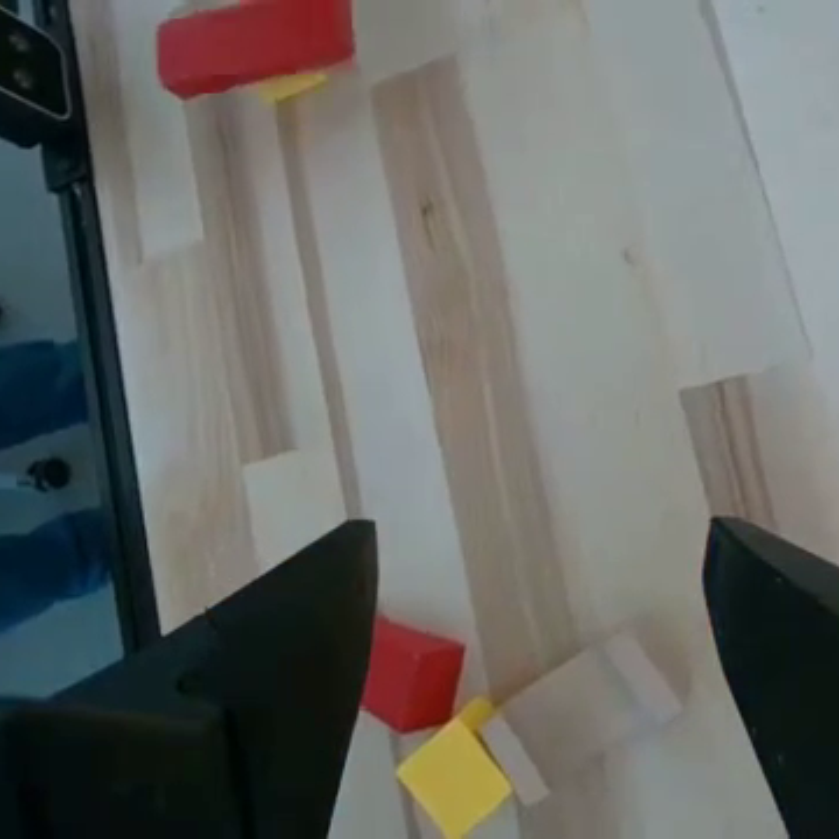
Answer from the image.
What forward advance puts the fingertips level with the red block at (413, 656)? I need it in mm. 130mm.
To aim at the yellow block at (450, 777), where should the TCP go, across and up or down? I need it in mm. 18mm left, then 143mm down.
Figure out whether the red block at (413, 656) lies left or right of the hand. Left.
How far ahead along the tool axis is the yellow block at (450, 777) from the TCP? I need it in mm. 98mm.
